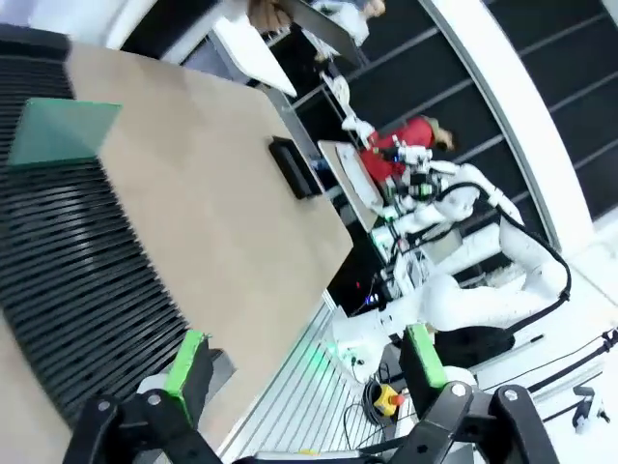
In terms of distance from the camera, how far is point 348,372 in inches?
37.77

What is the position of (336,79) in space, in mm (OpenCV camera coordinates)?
(365, -2060, 4268)

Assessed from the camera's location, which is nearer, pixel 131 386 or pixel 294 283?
pixel 131 386

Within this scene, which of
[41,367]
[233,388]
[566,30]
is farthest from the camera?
[566,30]

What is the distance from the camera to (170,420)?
87mm

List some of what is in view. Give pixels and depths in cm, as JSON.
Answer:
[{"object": "rack", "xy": [67, 281], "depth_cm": 25.0}, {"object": "PCB", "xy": [63, 133], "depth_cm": 27.4}]

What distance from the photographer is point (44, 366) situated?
0.197m

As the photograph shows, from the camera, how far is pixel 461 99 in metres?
4.386

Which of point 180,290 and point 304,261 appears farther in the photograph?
point 304,261

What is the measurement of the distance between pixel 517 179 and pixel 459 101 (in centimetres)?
141.0

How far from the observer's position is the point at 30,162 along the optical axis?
0.845 feet

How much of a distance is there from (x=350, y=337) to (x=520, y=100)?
14.675 ft

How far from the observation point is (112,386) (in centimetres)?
24.0

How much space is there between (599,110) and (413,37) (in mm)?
3051

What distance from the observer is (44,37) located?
0.285 m

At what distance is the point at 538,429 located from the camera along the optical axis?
7.6cm

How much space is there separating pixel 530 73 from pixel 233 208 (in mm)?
5157

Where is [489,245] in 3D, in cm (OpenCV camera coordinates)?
(229.7, 9.8, 406.1)
